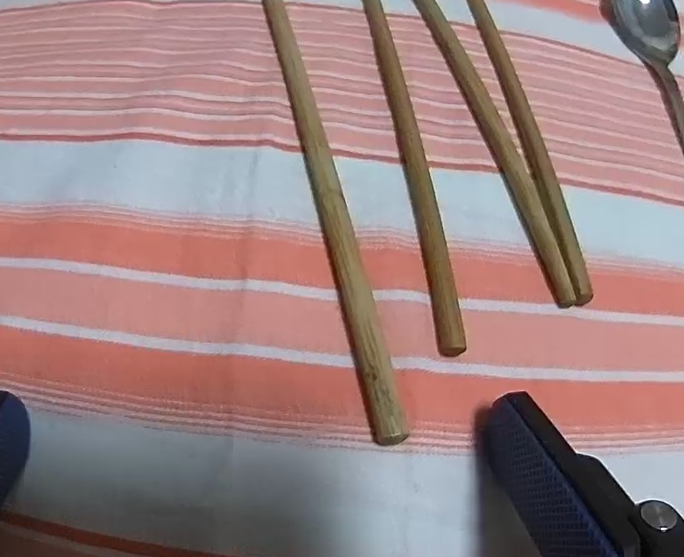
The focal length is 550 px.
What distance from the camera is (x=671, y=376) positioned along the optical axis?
13.0 cm

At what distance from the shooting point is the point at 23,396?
0.350 feet

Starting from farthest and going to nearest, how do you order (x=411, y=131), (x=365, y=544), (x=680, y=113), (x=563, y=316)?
(x=680, y=113) > (x=411, y=131) > (x=563, y=316) > (x=365, y=544)

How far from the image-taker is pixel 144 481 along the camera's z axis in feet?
0.335

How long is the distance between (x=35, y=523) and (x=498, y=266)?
0.126m

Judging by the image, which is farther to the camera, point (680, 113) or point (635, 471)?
point (680, 113)

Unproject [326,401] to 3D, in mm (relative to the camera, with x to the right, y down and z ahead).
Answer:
(-3, 27, 117)

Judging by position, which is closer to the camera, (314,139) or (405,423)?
(405,423)

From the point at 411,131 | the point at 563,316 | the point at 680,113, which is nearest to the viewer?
the point at 563,316

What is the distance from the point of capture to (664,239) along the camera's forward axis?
15.5 centimetres

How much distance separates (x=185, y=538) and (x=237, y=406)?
0.031m

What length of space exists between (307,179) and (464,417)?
0.076 m

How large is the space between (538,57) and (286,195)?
127 millimetres

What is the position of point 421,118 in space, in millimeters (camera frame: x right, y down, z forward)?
(26, -50, 169)

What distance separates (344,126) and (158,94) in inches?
2.40

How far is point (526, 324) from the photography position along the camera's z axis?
134 millimetres

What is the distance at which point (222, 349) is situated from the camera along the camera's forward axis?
12.0cm

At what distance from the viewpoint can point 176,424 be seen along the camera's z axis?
110mm

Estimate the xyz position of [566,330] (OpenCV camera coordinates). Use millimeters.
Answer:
(59, 14, 134)

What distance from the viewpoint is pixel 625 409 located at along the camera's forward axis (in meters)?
0.124

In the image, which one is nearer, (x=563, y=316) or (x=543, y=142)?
(x=563, y=316)

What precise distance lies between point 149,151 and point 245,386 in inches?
3.02

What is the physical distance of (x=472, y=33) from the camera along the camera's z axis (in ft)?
0.661
